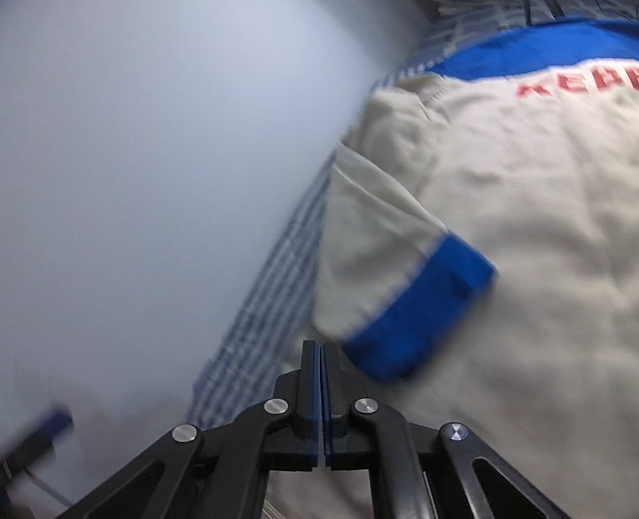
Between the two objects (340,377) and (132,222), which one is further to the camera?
(132,222)

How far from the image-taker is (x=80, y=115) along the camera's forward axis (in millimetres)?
257

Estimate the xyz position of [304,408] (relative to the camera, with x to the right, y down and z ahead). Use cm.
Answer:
(-0.4, 4.1, 7.3)

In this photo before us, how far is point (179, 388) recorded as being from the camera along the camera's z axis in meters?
0.38

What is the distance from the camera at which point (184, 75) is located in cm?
34.6

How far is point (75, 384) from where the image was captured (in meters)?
0.28

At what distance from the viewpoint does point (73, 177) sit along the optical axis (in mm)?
267

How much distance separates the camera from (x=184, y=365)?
1.271ft

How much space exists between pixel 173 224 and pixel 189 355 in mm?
195

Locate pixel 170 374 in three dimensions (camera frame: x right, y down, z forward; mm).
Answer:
(-223, 173, 374)

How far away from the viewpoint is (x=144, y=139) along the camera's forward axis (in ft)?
1.07

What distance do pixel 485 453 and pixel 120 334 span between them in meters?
0.42

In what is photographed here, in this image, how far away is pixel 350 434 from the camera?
67 millimetres

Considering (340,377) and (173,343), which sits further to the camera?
(173,343)

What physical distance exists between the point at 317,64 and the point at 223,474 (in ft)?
2.10

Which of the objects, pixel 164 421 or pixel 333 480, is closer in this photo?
pixel 333 480

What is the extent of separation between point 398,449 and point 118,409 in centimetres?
45.6

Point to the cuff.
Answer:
(423, 317)
